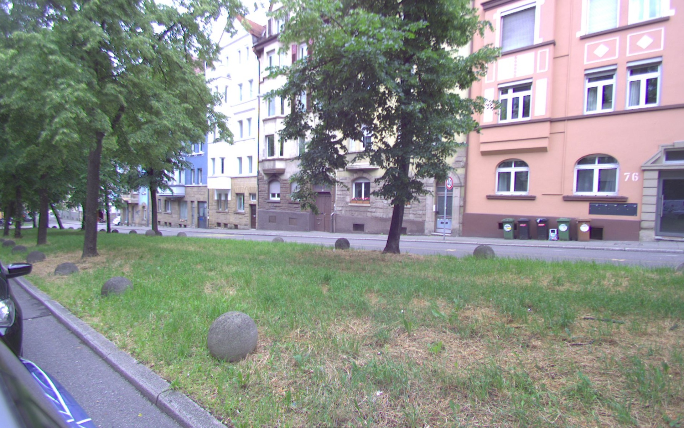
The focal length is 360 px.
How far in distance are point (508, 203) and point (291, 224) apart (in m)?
15.6

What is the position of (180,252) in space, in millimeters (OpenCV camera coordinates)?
(-5021, 1240, 11430)

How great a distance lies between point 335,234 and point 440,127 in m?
16.8

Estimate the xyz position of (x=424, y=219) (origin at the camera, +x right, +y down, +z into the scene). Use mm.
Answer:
(4829, 351, 19631)

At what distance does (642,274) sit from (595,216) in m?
10.6

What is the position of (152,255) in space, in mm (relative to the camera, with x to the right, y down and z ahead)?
(-5552, 1253, 10691)

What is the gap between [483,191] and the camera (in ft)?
57.1

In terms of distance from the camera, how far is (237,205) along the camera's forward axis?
107 feet

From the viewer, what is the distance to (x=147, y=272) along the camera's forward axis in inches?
302

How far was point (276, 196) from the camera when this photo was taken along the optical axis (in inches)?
1135

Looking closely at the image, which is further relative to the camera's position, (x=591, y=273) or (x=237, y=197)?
(x=237, y=197)

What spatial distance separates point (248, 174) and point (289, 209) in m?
6.57

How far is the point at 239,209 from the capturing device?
32.9 m

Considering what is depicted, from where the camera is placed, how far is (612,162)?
14.2 m

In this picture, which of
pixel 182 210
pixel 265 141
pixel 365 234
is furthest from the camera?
pixel 182 210

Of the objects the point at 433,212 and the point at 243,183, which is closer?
the point at 433,212

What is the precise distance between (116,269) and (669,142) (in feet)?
60.4

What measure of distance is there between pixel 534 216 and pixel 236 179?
80.5 ft

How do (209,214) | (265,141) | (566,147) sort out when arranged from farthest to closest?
(209,214) → (265,141) → (566,147)

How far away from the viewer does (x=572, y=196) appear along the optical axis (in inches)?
587

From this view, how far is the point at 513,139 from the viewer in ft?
53.1

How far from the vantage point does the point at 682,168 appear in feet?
42.0

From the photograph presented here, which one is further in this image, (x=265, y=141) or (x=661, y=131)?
(x=265, y=141)
